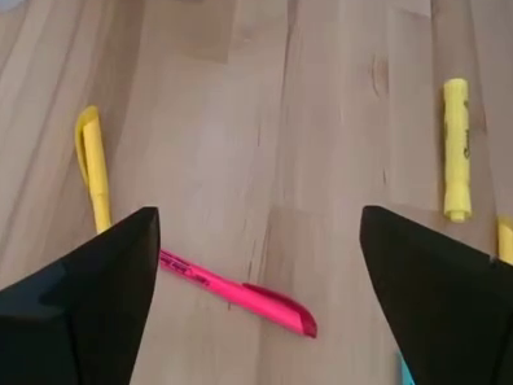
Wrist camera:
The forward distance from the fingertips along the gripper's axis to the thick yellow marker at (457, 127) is 224 mm.
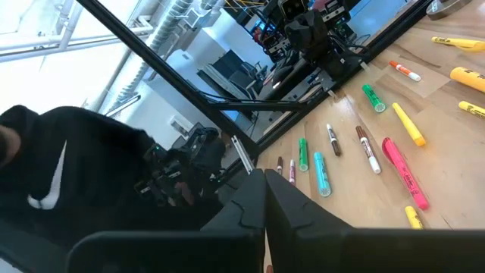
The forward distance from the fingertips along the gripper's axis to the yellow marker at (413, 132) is 218 mm.
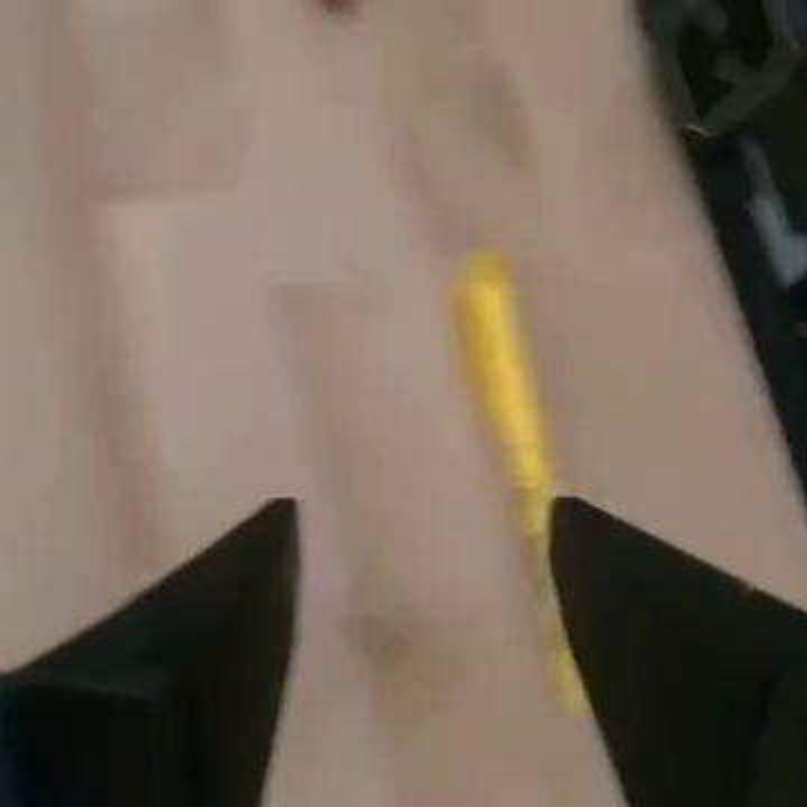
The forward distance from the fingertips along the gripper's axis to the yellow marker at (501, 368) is 114 mm.
